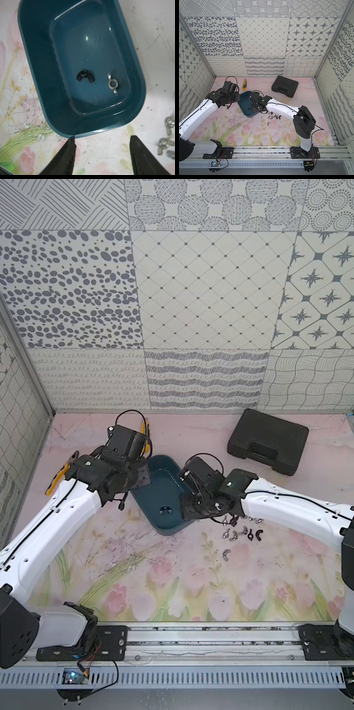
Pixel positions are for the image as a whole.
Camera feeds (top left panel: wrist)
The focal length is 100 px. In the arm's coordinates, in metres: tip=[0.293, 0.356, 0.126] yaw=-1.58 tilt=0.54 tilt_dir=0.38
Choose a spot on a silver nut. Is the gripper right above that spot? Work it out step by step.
Silver nut: pixel (112, 84)
Where the gripper would land: (109, 126)
Offset right in the picture ≈ -0.003 m
Offset up in the picture ≈ 0.057 m
Picture right, in the arm's axes = (cos(yaw), sin(yaw)) = (cos(-1.58), sin(-1.58)) = (-0.009, -1.000)
Picture up, in the arm's axes = (-sin(yaw), cos(yaw)) = (1.000, -0.009)
Move = offset right · picture right + offset up · picture up = -0.003 · (-0.009, -1.000) + 0.057 · (1.000, -0.009) = (0.057, 0.002) m
Goal = tip + move = (0.293, 0.356) + (0.057, 0.002) = (0.350, 0.358) m
Length of the move = √(0.057² + 0.002²) = 0.057 m
Lined up (within 0.02 m)? 0.057 ≥ 0.02, so no
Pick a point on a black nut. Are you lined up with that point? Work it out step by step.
Black nut: pixel (84, 72)
Where the gripper would land: (109, 126)
Offset right in the picture ≈ -0.062 m
Offset up in the picture ≈ 0.079 m
Picture right, in the arm's axes = (cos(yaw), sin(yaw)) = (cos(-1.58), sin(-1.58)) = (-0.009, -1.000)
Picture up, in the arm's axes = (-sin(yaw), cos(yaw)) = (1.000, -0.009)
Move = offset right · picture right + offset up · picture up = -0.062 · (-0.009, -1.000) + 0.079 · (1.000, -0.009) = (0.080, 0.061) m
Goal = tip + move = (0.293, 0.356) + (0.080, 0.061) = (0.373, 0.417) m
Length of the move = √(0.080² + 0.061²) = 0.101 m
Lined up (within 0.02 m)? 0.101 ≥ 0.02, so no
